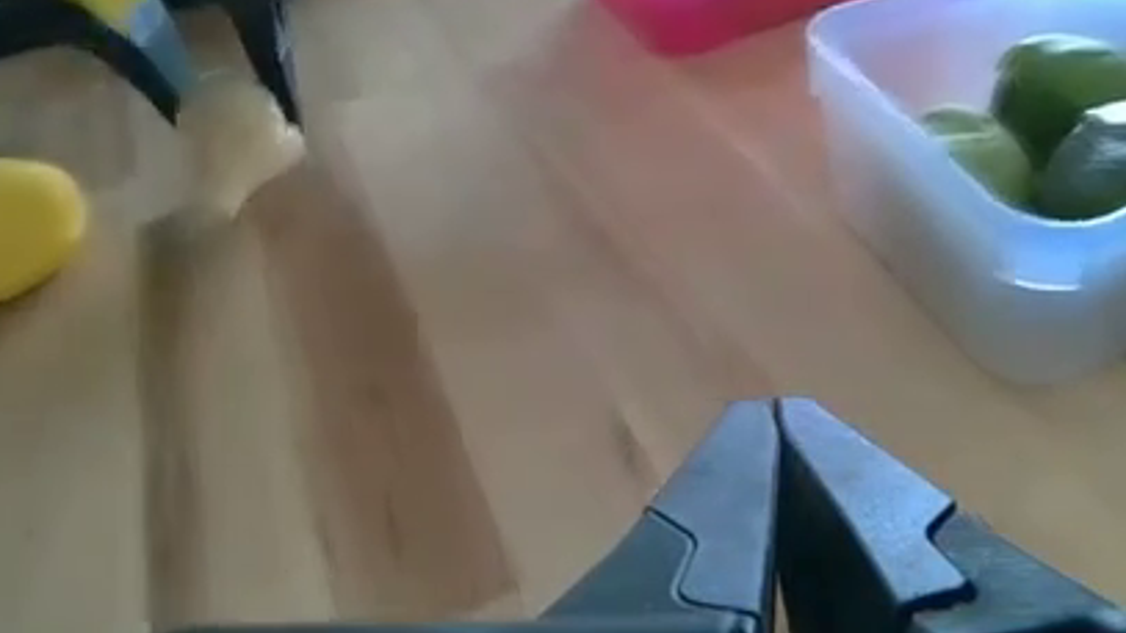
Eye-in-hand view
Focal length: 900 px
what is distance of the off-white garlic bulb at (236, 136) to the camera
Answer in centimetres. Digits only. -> 35.1
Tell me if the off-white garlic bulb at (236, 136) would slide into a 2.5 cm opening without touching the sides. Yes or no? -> No.
